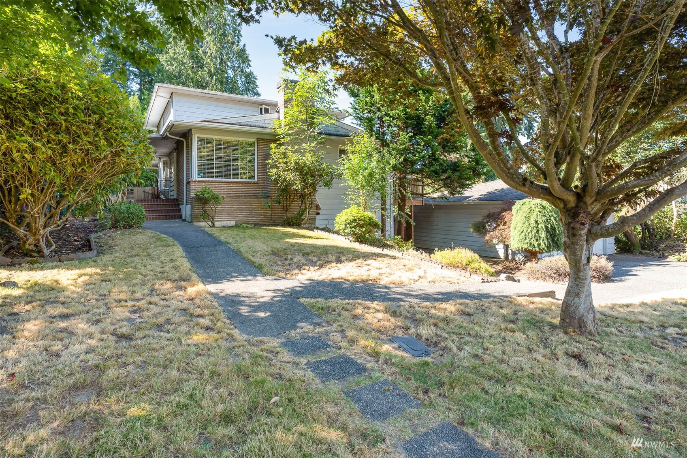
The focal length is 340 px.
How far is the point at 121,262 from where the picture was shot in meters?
6.43

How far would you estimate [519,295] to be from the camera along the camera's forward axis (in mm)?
6254

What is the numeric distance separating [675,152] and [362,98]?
10392 millimetres

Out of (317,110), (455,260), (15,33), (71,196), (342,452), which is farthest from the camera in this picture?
(317,110)

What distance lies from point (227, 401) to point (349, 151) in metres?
10.5

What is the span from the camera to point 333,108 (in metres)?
13.2

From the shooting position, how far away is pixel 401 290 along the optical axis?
595 centimetres

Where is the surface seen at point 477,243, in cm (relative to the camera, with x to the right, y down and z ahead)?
(599, 66, 1502)

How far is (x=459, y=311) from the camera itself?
4.79m

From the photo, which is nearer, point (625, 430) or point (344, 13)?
point (625, 430)

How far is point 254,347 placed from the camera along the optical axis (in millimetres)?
3260

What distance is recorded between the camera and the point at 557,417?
7.70 feet

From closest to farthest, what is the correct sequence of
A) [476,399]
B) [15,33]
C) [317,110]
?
1. [476,399]
2. [15,33]
3. [317,110]

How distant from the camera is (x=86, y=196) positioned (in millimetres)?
6875

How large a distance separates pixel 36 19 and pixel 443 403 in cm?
700

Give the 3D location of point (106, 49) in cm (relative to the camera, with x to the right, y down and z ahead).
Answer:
(-278, -211, 394)

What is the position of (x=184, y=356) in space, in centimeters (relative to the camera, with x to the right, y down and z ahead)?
(-139, 112, 294)

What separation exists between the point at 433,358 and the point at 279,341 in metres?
1.55

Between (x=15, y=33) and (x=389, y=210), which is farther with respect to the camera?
(x=389, y=210)

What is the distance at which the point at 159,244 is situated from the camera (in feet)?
26.7

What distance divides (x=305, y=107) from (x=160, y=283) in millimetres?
8935

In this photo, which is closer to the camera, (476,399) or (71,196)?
(476,399)

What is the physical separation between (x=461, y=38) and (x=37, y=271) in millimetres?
7501
